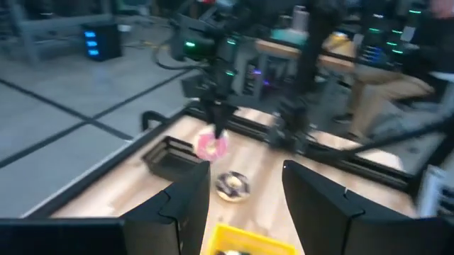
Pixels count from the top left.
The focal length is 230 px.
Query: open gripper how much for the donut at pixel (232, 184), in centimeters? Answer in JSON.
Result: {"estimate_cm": 8.0}
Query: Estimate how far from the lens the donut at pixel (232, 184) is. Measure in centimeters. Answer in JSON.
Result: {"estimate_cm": 55.2}
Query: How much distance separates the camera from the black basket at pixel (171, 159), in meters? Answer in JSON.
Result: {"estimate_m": 0.631}
